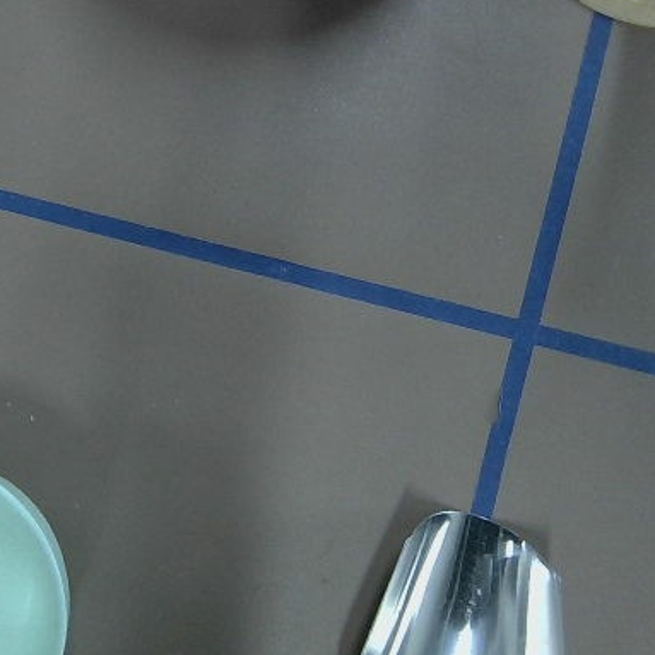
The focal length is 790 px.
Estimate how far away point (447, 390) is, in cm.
37.7
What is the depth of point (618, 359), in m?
0.372
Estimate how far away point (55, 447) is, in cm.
39.1
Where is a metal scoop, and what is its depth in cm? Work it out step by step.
Position in the image: (464, 616)
Edge pixels: (382, 598), (561, 598)
Apparent size = 561 - 382 = 179 px
True size ≈ 8.1 cm
Distance = focal length × true size / apparent size = 790 × 8.1 / 179 = 35.7 cm
